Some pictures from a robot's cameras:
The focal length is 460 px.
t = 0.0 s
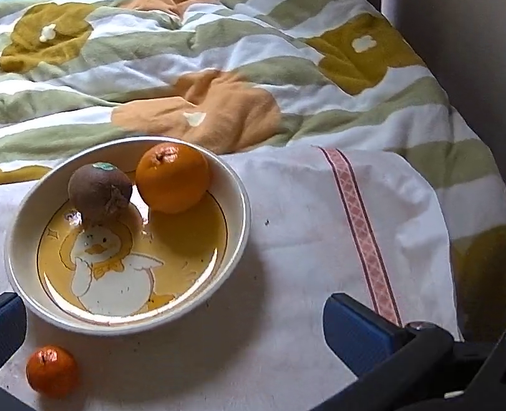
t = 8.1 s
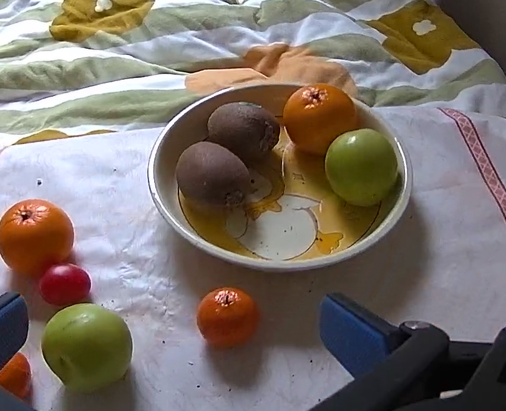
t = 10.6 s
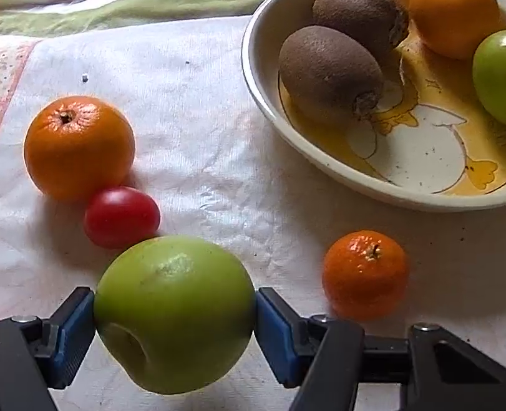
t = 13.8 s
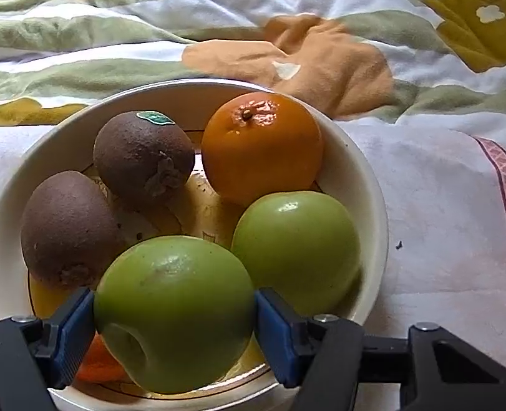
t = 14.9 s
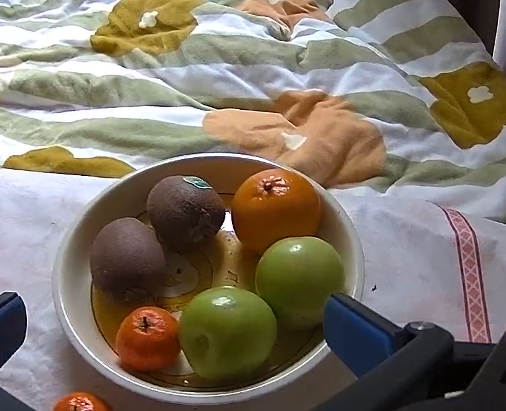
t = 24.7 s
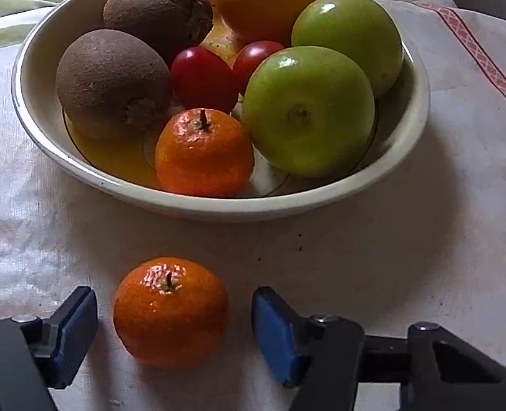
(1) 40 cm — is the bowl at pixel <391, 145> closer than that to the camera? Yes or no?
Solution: yes
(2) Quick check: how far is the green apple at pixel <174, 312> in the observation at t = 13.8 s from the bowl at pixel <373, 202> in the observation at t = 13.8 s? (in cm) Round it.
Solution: 12 cm
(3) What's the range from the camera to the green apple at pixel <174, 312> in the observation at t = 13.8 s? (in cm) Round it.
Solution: 11 cm
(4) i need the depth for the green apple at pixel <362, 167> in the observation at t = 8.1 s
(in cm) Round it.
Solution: 31 cm
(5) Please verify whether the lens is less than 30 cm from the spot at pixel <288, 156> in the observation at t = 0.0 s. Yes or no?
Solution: no
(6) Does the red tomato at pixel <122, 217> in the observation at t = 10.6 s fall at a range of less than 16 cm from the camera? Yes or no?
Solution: no
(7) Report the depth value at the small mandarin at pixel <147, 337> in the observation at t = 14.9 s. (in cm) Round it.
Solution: 24 cm
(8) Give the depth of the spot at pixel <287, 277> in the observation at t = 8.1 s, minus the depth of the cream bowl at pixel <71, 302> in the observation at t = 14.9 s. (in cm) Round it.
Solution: 4 cm
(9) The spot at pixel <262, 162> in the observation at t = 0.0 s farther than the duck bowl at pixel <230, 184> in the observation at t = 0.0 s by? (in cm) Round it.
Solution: 6 cm
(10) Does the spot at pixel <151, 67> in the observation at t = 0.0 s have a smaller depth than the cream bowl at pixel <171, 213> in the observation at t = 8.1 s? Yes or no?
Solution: no
